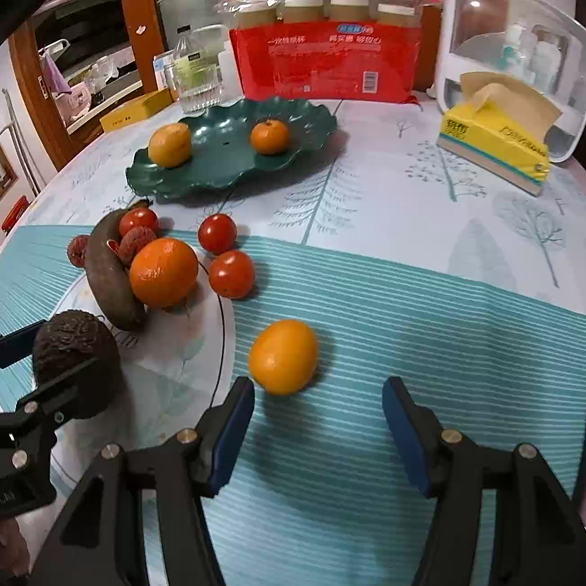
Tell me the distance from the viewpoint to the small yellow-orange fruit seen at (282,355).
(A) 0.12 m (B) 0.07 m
(A)
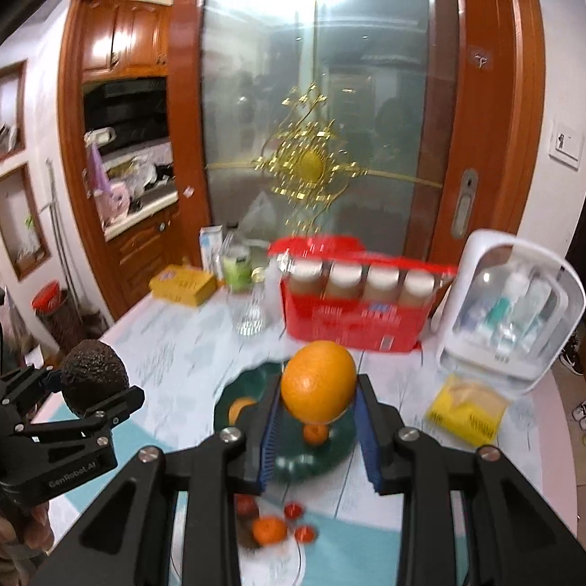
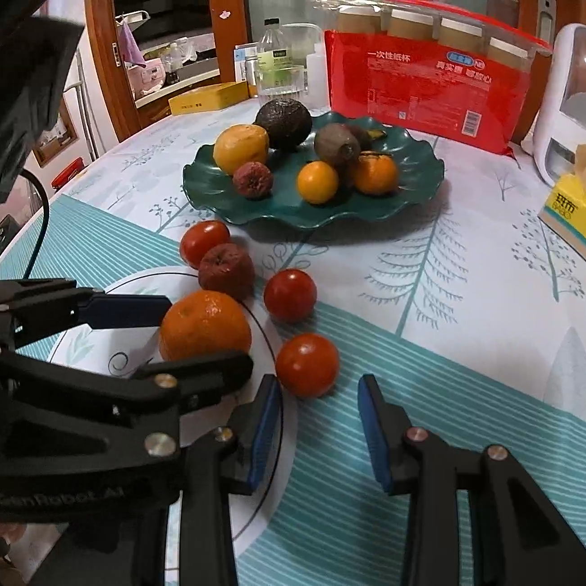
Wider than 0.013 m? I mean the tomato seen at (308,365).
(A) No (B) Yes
(B)
